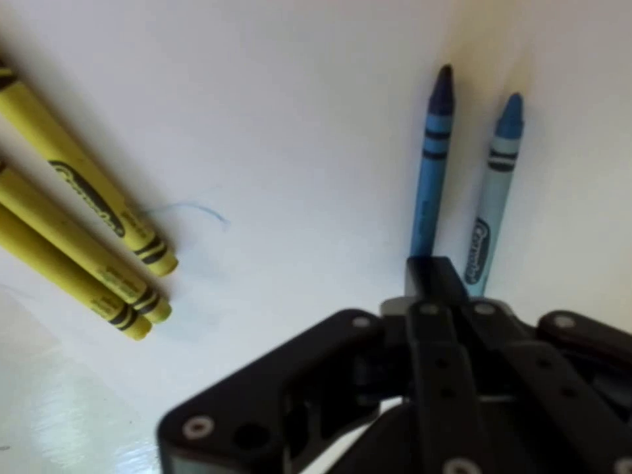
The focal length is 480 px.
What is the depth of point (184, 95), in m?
0.13
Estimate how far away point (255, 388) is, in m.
0.10
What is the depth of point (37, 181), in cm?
13.9
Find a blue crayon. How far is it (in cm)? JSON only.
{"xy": [442, 101], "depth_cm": 13.6}
